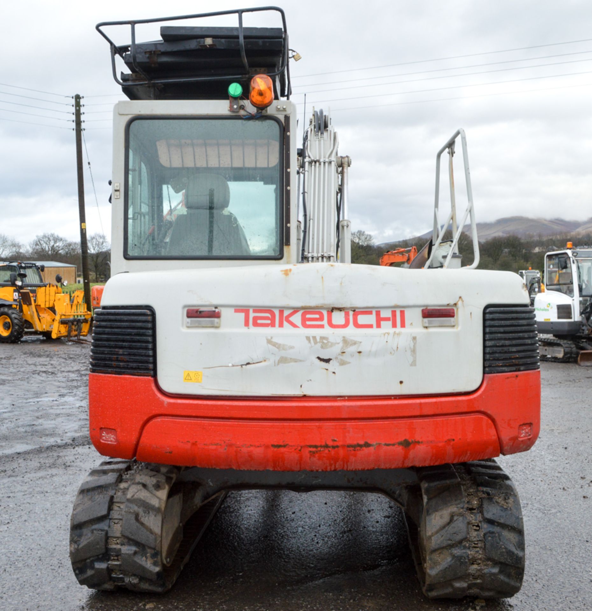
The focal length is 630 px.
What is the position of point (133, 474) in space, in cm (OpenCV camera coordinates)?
(-80, 83, 309)

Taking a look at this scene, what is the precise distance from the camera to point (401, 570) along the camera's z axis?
11.4ft

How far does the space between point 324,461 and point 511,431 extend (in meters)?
0.86

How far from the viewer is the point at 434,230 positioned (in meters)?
4.53

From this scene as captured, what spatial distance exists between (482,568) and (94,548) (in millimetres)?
1809

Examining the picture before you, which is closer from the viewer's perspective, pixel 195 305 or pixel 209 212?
pixel 195 305

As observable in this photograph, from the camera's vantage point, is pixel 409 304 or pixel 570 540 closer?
pixel 409 304

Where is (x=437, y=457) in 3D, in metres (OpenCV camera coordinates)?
(0.61, 0.66, 2.72)

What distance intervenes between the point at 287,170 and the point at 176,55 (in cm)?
98

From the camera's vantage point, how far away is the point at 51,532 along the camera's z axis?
159 inches

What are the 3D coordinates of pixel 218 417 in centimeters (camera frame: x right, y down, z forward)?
(-33, 48, 269)

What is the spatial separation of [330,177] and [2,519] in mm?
3198

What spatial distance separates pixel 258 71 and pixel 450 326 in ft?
6.64

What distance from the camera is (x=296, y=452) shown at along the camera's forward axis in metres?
2.66

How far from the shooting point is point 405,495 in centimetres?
327

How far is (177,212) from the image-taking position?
11.8 feet

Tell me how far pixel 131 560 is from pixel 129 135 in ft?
7.45

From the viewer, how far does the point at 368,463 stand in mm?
2686

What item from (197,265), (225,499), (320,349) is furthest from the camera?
(225,499)

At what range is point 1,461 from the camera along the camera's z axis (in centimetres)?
590

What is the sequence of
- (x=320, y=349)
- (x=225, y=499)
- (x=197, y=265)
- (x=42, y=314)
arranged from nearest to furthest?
1. (x=320, y=349)
2. (x=197, y=265)
3. (x=225, y=499)
4. (x=42, y=314)

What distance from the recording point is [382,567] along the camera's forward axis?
3498mm

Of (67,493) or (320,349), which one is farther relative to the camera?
(67,493)
